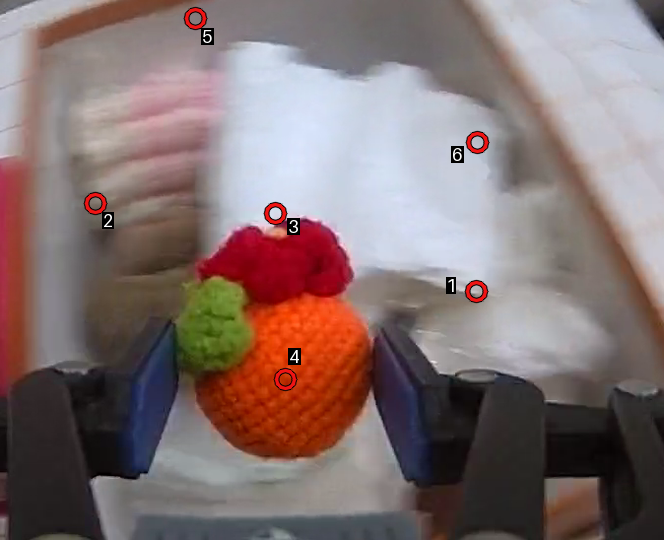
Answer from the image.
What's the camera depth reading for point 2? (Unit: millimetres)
About 371 mm.
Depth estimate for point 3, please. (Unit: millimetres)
About 293 mm.
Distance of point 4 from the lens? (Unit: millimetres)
About 135 mm.
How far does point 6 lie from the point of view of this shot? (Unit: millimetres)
About 314 mm.
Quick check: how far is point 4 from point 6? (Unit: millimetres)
About 207 mm.
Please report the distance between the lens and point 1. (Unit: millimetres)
About 254 mm.
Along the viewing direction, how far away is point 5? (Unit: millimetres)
About 372 mm.
